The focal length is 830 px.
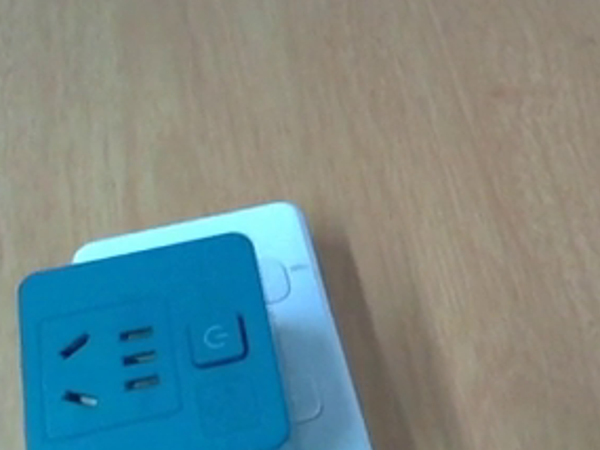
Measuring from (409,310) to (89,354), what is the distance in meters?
0.14

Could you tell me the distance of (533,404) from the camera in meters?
0.29

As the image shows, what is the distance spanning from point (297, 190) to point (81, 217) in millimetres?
82

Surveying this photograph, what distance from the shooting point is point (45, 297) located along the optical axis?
0.702 feet

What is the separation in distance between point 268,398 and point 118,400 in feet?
0.11

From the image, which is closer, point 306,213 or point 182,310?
point 182,310

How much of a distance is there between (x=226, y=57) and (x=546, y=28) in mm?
147

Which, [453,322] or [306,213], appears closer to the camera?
[453,322]

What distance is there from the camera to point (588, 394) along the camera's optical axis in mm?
287

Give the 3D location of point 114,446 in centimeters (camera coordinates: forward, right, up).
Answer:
(19.4, -4.1, -5.0)

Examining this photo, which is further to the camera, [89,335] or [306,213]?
[306,213]

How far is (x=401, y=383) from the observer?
0.29 metres

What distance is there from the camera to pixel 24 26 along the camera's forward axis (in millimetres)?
377

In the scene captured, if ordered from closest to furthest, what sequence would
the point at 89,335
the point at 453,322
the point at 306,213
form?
the point at 89,335 < the point at 453,322 < the point at 306,213

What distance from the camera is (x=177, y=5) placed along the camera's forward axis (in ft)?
1.26

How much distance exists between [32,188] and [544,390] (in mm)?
208

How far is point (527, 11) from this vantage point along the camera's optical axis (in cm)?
38.1

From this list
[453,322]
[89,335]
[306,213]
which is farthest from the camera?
[306,213]

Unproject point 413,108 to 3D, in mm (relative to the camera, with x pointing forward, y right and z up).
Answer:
(353, 49, 50)

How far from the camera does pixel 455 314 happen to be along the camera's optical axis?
305 mm

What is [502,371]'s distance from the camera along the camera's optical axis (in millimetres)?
293

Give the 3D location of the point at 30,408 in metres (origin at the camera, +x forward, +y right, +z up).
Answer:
(0.200, -0.061, -0.042)

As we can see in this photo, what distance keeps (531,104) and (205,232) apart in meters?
0.16
